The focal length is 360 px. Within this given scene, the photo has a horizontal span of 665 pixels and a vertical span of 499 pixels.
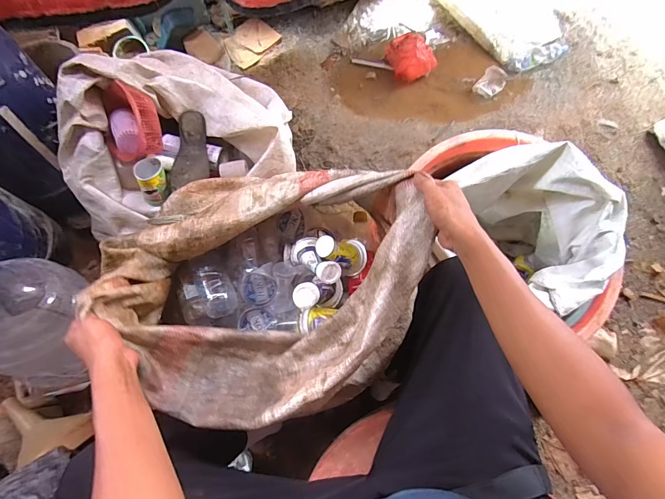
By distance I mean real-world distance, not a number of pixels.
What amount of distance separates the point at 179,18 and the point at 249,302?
4.160ft

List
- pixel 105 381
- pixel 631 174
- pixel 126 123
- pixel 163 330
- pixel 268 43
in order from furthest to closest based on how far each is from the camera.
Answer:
pixel 268 43
pixel 631 174
pixel 126 123
pixel 163 330
pixel 105 381

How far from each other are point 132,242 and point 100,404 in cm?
34.4

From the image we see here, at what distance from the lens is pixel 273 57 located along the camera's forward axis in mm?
1404

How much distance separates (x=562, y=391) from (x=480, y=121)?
1.221 metres

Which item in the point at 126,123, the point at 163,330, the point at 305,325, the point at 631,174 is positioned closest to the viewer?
the point at 163,330

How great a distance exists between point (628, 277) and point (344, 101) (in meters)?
1.150

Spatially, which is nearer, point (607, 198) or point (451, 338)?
point (451, 338)

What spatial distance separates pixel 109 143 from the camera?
91.8 centimetres

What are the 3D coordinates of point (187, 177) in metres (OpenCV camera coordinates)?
(-0.367, -0.183, 0.915)

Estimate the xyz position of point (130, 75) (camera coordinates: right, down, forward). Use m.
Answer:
(-0.497, -0.426, 0.885)

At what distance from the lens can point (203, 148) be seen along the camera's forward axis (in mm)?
934

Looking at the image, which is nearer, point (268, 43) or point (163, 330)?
point (163, 330)

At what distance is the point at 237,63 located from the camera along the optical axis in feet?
4.810

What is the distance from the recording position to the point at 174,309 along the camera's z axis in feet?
2.458

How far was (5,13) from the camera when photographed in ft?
3.955

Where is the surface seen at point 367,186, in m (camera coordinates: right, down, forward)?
(0.055, -0.098, 0.561)

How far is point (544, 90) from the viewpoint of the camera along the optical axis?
1.406 meters

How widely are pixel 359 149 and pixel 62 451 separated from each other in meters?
1.075

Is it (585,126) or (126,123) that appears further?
(585,126)

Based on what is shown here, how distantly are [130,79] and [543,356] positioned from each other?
3.333 feet

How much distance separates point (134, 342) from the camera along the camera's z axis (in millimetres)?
504

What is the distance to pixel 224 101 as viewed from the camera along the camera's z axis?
91.3 cm
